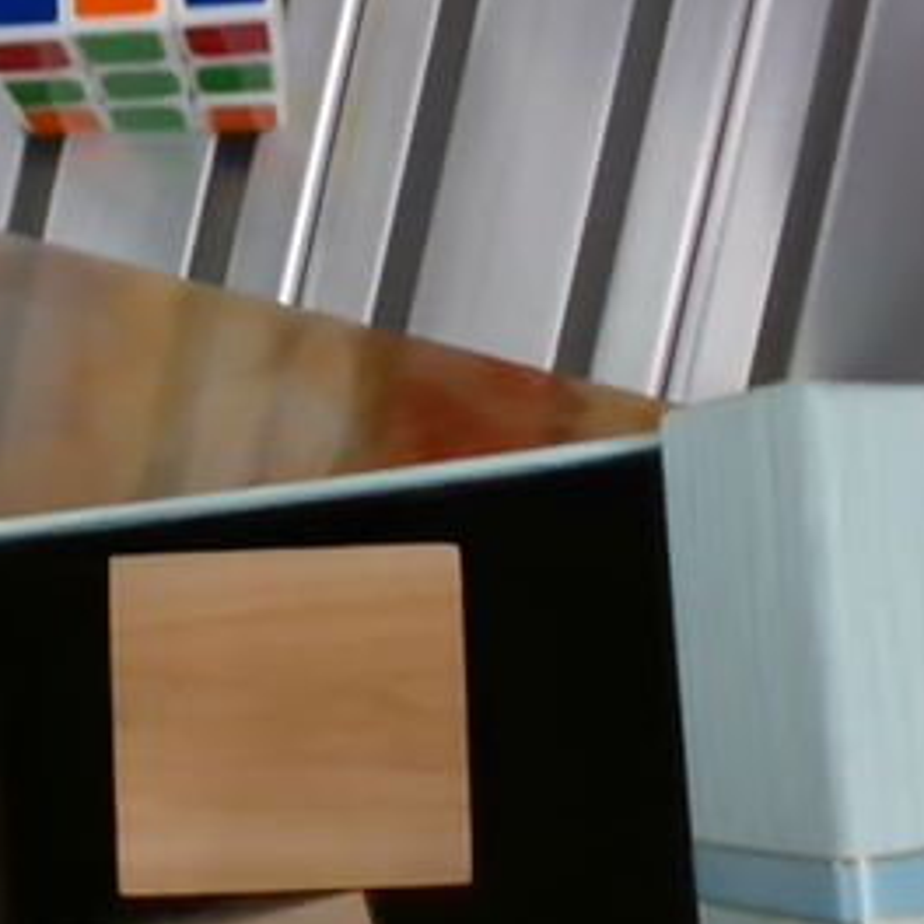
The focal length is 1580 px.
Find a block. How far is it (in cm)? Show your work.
Location: (288, 649)
Opposite edges: (116, 727), (462, 714)
Size in pixels = sqrt((462 - 116)**2 + (727 - 714)**2) = 346 px
True size ~ 5.9 cm
Depth = focal length * true size / size in pixels = 1580 * 5.9 / 346 = 26.9 cm
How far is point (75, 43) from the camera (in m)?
0.286
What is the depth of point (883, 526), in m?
0.236
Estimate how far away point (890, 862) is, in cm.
23.1
